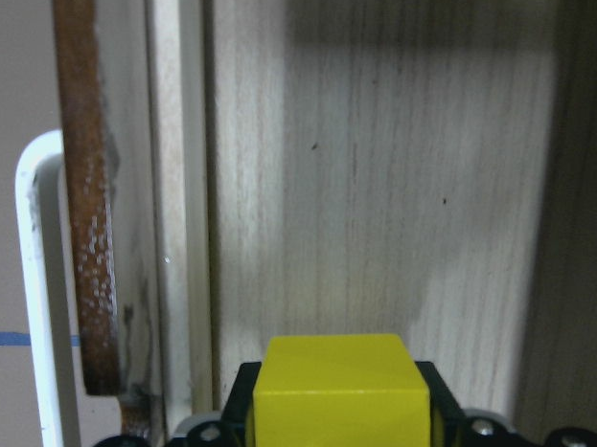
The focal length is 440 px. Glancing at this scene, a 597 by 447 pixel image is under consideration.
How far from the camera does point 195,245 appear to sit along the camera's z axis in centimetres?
14.7

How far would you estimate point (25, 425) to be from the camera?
1.031ft

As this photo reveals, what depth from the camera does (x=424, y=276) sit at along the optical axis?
18.0 centimetres

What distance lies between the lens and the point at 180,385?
0.142 m

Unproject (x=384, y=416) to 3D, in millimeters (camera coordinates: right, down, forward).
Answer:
(25, 56, 129)

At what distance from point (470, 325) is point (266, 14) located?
14.6 cm

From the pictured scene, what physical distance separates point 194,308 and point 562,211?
0.148m

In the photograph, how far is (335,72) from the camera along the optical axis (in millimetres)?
164

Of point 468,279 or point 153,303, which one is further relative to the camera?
point 468,279

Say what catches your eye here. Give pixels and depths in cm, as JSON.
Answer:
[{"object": "block", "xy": [335, 388], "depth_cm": 13.1}, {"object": "open drawer", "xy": [374, 187], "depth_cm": 17.3}]

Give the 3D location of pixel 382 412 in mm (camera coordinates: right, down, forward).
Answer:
(25, 55, 129)

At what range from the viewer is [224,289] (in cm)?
17.6

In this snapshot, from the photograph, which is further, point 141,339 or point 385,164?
point 385,164

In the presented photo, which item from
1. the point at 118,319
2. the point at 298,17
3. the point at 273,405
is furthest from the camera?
the point at 298,17

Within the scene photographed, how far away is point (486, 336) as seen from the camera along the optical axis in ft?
0.612

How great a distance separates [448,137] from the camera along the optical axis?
170mm

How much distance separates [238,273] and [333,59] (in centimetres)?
8.9

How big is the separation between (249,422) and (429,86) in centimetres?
13.1
